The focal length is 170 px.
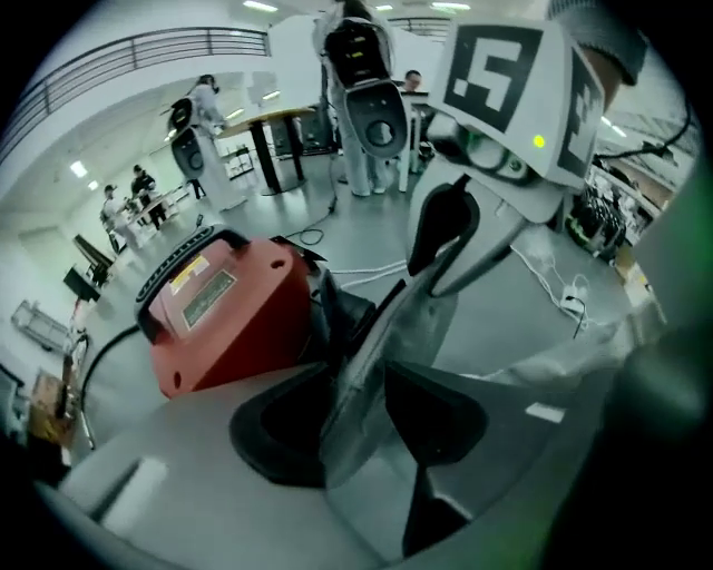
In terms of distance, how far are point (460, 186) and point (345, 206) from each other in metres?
1.180

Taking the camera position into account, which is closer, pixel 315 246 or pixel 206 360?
pixel 206 360

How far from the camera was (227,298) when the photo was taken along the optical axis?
0.386 feet

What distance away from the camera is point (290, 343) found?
12.9 cm

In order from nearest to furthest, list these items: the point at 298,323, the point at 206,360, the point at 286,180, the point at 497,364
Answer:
the point at 206,360 → the point at 298,323 → the point at 497,364 → the point at 286,180

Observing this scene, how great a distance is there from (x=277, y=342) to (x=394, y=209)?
3.815ft

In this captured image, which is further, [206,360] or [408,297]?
[408,297]

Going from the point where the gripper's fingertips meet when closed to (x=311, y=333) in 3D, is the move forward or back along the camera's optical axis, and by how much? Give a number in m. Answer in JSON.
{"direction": "forward", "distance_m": 0.037}

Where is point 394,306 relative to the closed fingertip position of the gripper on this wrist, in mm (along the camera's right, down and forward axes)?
(23, -33, 24)

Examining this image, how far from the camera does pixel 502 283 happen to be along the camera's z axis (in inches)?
24.22

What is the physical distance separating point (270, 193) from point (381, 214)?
4.380 ft

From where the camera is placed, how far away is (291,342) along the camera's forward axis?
0.130 m

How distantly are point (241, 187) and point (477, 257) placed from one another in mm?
3027

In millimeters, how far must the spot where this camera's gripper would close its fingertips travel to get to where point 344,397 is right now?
31

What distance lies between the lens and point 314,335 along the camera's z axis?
0.482 ft

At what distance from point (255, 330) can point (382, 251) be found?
755 mm

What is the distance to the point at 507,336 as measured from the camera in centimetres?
46.9

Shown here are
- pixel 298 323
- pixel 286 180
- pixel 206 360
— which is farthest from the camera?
pixel 286 180

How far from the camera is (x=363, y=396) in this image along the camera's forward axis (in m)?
0.096

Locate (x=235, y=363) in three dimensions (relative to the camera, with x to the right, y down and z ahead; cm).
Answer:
(-8.1, 5.5, 9.2)

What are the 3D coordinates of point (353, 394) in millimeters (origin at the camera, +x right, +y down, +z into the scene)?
(-2, 78, 103)

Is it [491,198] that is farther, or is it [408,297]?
[408,297]

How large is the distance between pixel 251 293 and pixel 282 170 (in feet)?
9.743

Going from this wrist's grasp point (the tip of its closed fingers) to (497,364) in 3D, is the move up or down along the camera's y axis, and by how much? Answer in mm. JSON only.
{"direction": "down", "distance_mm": 215}

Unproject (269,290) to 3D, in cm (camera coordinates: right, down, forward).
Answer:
(-6.5, 0.6, 11.8)

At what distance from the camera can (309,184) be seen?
1637 millimetres

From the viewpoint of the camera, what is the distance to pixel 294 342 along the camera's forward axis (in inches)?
5.24
